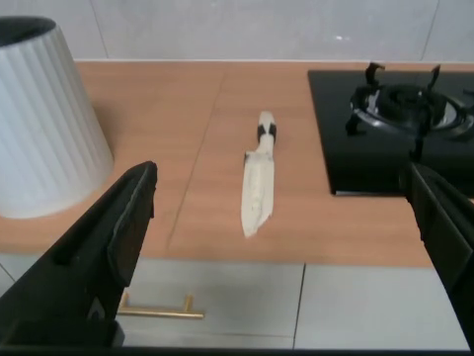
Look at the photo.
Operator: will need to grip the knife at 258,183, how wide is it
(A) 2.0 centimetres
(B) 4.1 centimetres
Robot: B
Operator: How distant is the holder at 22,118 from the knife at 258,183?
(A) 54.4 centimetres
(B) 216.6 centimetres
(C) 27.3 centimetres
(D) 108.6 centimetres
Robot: C
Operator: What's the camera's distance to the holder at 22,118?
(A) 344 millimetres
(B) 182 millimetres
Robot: A
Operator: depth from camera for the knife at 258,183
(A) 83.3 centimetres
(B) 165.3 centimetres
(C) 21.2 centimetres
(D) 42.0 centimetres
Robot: D
